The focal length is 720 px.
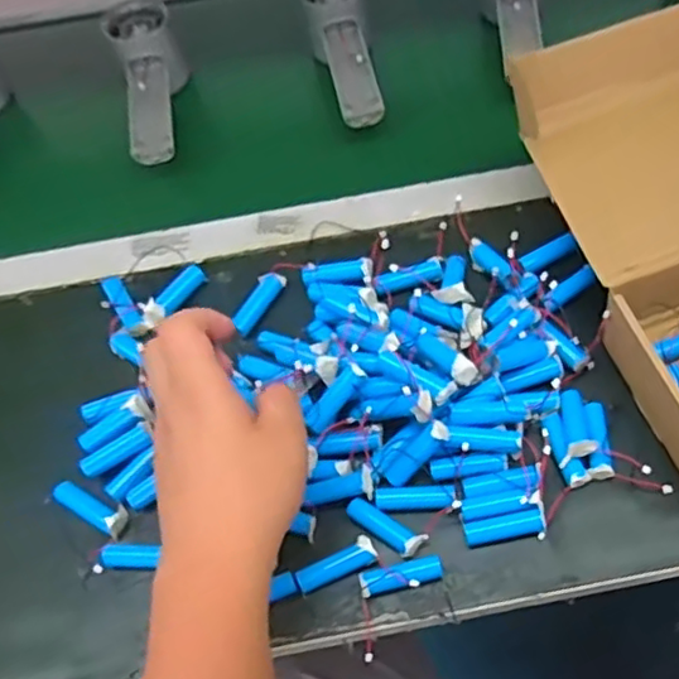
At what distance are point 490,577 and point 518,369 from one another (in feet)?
0.474

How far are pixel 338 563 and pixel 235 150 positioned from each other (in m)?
0.483

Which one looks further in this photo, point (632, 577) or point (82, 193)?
point (82, 193)

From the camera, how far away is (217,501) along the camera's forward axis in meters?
0.362

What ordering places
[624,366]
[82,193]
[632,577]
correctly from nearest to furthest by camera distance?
[632,577]
[624,366]
[82,193]

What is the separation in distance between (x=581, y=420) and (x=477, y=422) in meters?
0.068

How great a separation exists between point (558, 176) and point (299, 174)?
0.353 meters

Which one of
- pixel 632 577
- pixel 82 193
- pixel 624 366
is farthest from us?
pixel 82 193

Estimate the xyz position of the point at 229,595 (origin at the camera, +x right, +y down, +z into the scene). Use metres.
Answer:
(-0.053, 0.125, 0.343)

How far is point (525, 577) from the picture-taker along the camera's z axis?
0.410 metres

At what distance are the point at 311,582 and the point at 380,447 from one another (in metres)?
0.097

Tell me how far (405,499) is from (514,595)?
0.090 m

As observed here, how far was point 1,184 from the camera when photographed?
0.778 meters

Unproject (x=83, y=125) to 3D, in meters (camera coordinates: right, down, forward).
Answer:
(-0.231, -0.188, 0.769)

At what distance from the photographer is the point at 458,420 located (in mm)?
452

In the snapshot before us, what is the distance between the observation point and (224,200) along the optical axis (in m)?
0.808

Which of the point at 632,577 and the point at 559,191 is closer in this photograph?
the point at 632,577

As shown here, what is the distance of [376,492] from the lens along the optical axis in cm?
44.7

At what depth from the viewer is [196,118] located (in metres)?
0.764

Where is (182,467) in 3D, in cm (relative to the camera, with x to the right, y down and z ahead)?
(-7.9, 6.8, 37.8)

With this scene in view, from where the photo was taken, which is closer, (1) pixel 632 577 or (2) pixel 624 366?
(1) pixel 632 577

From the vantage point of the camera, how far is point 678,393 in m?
0.402

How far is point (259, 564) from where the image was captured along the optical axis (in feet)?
1.172
